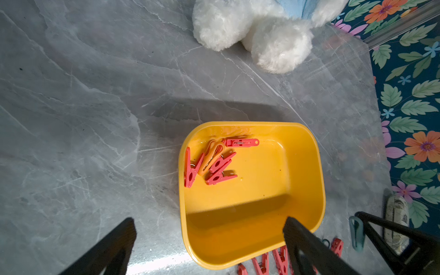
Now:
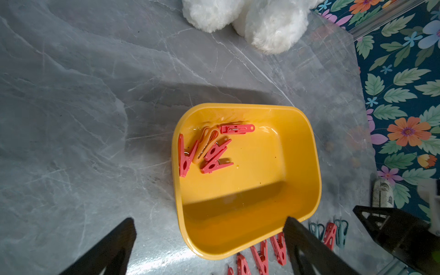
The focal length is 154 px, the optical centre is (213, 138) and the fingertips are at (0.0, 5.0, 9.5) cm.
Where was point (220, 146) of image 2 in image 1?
[225, 159]
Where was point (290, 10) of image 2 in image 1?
[294, 36]
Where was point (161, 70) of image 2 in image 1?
[172, 86]
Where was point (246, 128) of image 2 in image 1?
[250, 142]
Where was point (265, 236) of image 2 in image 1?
[268, 248]
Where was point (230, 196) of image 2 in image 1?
[233, 207]
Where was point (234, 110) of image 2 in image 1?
[239, 126]
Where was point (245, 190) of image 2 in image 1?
[248, 202]
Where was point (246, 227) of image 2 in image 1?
[247, 239]
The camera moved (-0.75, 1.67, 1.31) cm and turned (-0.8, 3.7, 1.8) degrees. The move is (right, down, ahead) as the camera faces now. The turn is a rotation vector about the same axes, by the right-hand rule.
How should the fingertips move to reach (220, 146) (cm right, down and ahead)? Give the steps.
Match in image 1: (225, 159)
Lens distortion: small, but non-square pixels can throw off triangulation
Depth by eye: about 23.9 cm
Right of the camera = (x - centre x) * depth / focal length = (220 - 213) * 23.9 / 154 = 1.1 cm
Down from the camera = (y - centre y) * depth / focal length = (146 - 138) * 23.9 / 154 = 1.2 cm
From the fingertips = (right, down, depth) - fingertips = (1.1, 1.2, 23.9) - (0.0, 5.0, 9.5) = (1.1, -3.8, 14.4) cm
Between the fingers? no
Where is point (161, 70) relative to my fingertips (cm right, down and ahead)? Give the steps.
Match in image 1: (172, 86)
Lens distortion: small
Without the rotation = (172, 86) rotated by (0.8, -3.7, -1.8) degrees = (159, 84)
Disparity in y = 84 - 70 = 14 px
Pixels from centre = 84 - 138 = -54 px
Depth = (focal length * move down - pixels from centre * move ahead) / disparity = (154 * 1.67 - (-54) * 1.31) / 14 = (257.18 - (-70.74)) / 14 = 327.92 / 14 = 23.4 cm
Right of the camera: about -7.9 cm
Down from the camera: about -9.7 cm
From the fingertips = (right, down, depth) - fingertips = (-7.9, -9.7, 23.4) - (0.0, 5.0, 9.5) = (-7.9, -14.7, 13.9) cm
Between the fingers? no
